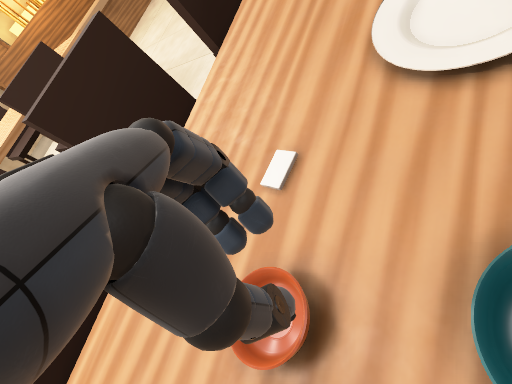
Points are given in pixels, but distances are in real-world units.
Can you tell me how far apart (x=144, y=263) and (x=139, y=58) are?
117.8 cm

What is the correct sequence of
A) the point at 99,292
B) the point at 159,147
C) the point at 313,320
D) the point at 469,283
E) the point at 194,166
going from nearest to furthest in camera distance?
1. the point at 99,292
2. the point at 159,147
3. the point at 194,166
4. the point at 469,283
5. the point at 313,320

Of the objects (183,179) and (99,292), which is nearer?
(99,292)

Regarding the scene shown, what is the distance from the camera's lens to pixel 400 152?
34.9 cm

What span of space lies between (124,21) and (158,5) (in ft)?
1.805

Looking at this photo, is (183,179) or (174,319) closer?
(174,319)

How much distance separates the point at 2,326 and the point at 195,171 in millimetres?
95

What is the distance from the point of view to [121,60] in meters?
1.025

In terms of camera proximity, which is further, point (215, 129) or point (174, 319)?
point (215, 129)

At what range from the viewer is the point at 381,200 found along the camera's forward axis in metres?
0.336

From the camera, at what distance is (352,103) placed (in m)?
0.423

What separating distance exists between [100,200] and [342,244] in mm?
308

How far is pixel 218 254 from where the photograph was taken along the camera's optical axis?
0.083 m

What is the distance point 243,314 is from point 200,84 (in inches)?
99.86

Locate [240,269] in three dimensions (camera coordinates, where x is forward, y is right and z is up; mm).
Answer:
(407, -21, -103)

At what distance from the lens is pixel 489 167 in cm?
28.9

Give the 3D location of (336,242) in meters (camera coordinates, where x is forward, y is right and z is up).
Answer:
(0.345, 0.090, -0.057)

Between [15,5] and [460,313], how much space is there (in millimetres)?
5473

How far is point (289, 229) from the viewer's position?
39.0 cm

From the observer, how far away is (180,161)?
121 millimetres

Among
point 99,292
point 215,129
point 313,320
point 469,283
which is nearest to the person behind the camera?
point 99,292

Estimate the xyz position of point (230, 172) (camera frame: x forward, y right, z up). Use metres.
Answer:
(0.149, -0.012, 0.009)

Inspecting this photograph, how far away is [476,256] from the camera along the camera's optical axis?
0.264m
